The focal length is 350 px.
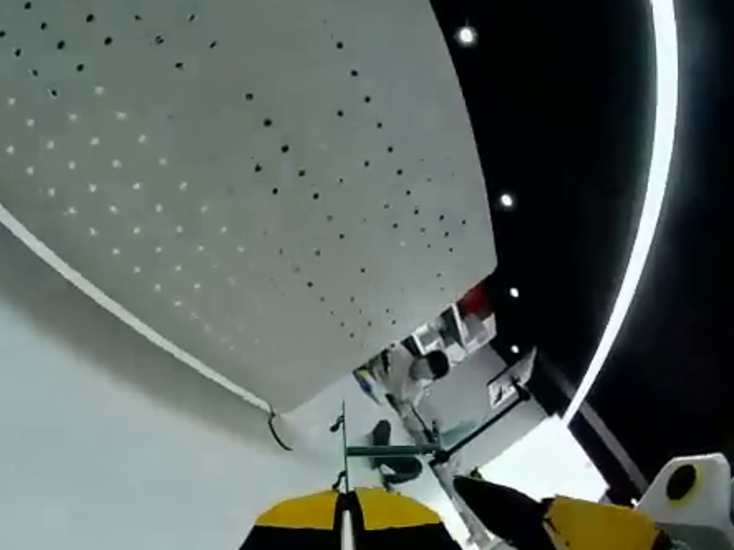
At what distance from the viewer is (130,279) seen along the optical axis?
0.246m

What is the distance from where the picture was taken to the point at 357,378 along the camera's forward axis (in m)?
1.370

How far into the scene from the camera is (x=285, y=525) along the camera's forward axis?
69 mm

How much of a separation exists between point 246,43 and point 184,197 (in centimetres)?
12.4

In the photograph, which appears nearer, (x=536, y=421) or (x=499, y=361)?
(x=536, y=421)

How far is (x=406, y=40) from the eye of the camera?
9.44 inches

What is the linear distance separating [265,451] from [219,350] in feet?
0.417

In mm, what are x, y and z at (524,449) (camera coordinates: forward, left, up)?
(4580, -2523, -2611)

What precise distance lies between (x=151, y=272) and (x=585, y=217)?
330.0 cm

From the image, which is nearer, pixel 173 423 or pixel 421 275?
pixel 173 423

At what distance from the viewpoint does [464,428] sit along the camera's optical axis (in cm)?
188.4

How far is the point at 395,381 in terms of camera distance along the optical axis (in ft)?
7.726

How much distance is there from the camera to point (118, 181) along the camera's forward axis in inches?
7.98

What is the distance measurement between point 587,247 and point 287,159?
340.7 cm

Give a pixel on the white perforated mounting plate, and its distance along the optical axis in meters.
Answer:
[184, 136], 0.212 meters

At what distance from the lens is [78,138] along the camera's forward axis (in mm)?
169

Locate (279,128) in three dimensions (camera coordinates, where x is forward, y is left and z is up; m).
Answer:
(0.243, 0.063, 0.112)

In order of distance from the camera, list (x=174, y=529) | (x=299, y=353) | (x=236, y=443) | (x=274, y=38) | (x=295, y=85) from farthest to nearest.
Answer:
1. (x=299, y=353)
2. (x=236, y=443)
3. (x=295, y=85)
4. (x=274, y=38)
5. (x=174, y=529)

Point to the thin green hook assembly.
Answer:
[375, 449]
